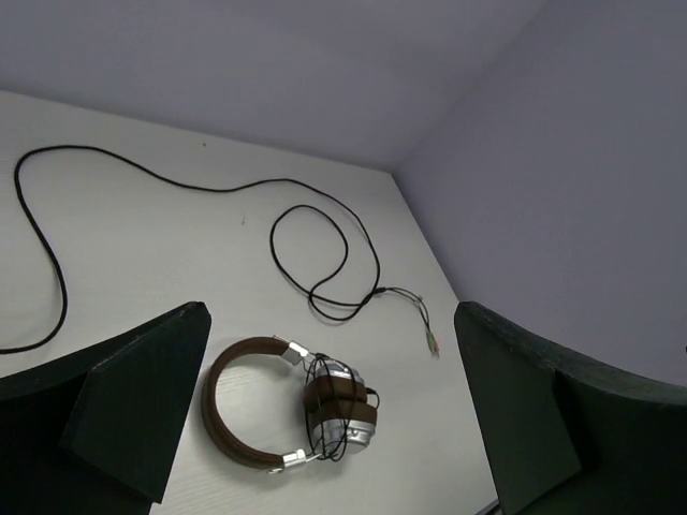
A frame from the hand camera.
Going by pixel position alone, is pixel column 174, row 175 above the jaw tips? Yes.
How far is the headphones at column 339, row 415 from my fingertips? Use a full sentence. The distance separating the headphones from the fingertips is 14.2 in.
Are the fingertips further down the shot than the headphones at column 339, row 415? No.
